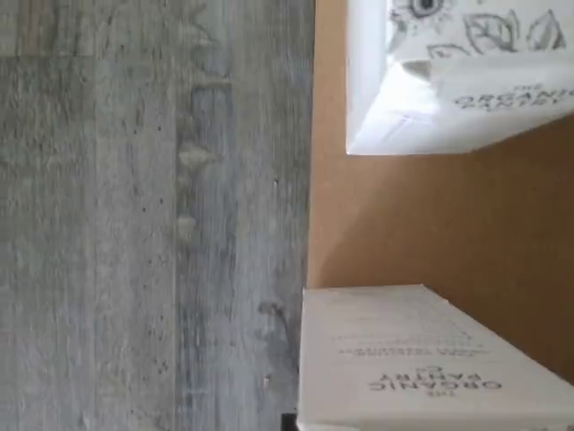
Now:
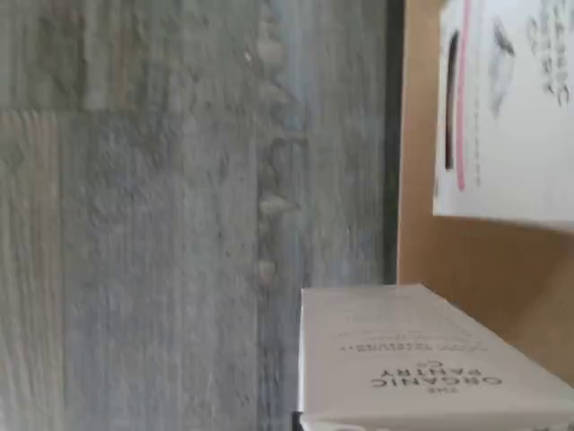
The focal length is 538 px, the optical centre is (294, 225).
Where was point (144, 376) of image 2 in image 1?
[55, 341]
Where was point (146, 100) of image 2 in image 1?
[57, 43]
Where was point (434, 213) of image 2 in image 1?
[349, 151]
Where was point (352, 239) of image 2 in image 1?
[279, 193]
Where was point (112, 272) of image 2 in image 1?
[20, 228]
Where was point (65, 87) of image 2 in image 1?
out of view
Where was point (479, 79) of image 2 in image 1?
out of view
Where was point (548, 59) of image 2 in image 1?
out of view
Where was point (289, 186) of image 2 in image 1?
[210, 136]
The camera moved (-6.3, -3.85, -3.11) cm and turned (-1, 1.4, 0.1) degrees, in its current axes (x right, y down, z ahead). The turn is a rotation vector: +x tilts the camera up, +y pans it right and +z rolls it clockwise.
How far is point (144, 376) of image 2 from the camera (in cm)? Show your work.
In image 1: (55, 341)
Lens distortion: small
With the camera's turn undone = (55, 341) rotated by (1, -1.4, -0.1) degrees = (40, 333)
Parallax in x = 40 − 144 = -104 px
Pixels from centre = 40 − 294 = -254 px
Depth = (focal length × move right − pixels from centre × move ahead) ÷ parallax = (538 × (-6.3) − (-254) × (-3.11)) ÷ (-104) = (-3389.4 − 789.94) ÷ (-104) = -4179.34 ÷ (-104) = 40.2 cm
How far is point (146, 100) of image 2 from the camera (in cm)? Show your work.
In image 1: (57, 43)
Lens distortion: small
With the camera's turn undone = (57, 43) rotated by (1, -1.4, -0.1) degrees = (39, 31)
Parallax in x = 39 − 146 = -107 px
Pixels from centre = 39 − 294 = -255 px
Depth = (focal length × move right − pixels from centre × move ahead) ÷ parallax = (538 × (-6.3) − (-255) × (-3.11)) ÷ (-107) = (-3389.4 − 793.05) ÷ (-107) = -4182.45 ÷ (-107) = 39.1 cm
